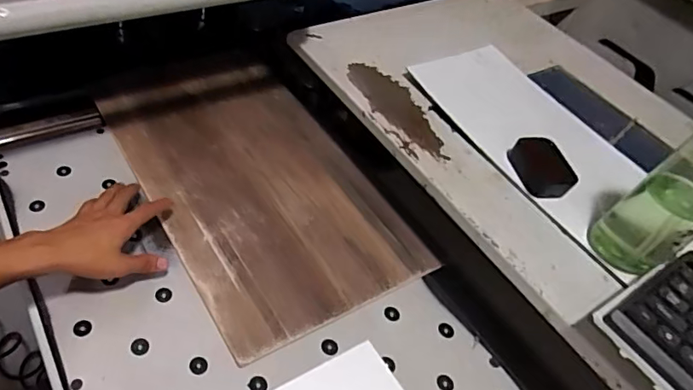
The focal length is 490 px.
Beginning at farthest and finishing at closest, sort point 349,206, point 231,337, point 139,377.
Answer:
point 349,206 > point 231,337 > point 139,377

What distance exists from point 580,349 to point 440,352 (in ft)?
0.493

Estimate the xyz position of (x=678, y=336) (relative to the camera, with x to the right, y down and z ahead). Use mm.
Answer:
(298, 131, 515)

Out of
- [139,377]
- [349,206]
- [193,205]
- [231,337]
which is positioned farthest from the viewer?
[349,206]

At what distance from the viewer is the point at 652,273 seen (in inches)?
22.78

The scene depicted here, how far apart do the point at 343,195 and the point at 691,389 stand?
0.438 metres

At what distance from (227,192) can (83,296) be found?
0.248 metres

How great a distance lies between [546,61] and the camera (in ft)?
2.906

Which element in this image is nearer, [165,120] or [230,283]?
[230,283]

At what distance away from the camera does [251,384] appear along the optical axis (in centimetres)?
54.4

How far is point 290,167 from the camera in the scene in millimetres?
766

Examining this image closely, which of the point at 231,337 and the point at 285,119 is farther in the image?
the point at 285,119

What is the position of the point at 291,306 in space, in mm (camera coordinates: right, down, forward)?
(-72, 140, 615)

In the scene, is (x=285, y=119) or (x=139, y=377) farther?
(x=285, y=119)

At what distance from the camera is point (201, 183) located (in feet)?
2.325

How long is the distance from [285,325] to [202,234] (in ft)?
0.560

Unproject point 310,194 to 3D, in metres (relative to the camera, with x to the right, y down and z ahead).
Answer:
(-0.058, -0.001, 0.740)

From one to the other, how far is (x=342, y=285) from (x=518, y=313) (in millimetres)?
476

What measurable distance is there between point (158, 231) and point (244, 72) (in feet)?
1.257

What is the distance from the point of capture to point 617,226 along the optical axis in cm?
63.4

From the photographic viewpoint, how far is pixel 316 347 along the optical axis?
1.948 ft

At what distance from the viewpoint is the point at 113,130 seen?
0.736 metres

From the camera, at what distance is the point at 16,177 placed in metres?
0.639
